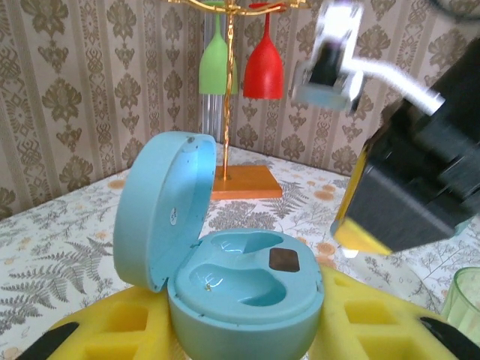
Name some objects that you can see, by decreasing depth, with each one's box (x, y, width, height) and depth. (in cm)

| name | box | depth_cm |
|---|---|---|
| gold glass holder stand | [167, 0, 142, 200] | 58.0 |
| clear green glass | [199, 1, 39, 94] | 57.6 |

